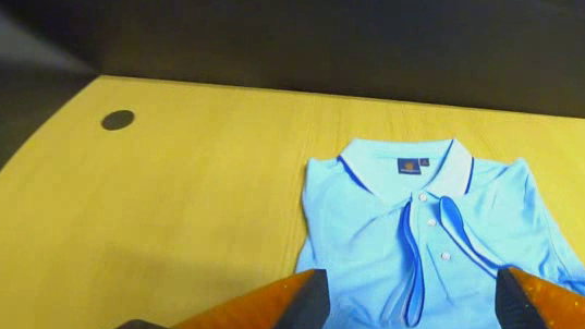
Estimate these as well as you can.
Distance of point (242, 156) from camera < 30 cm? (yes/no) no
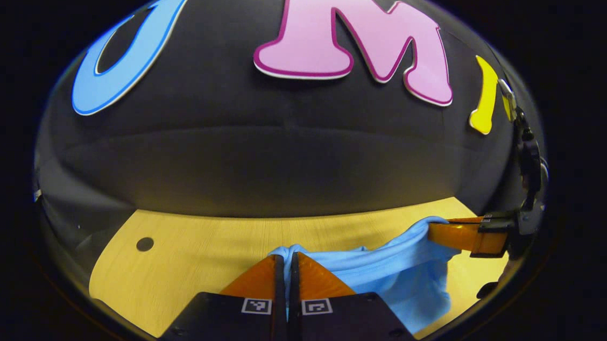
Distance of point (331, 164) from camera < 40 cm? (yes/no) yes
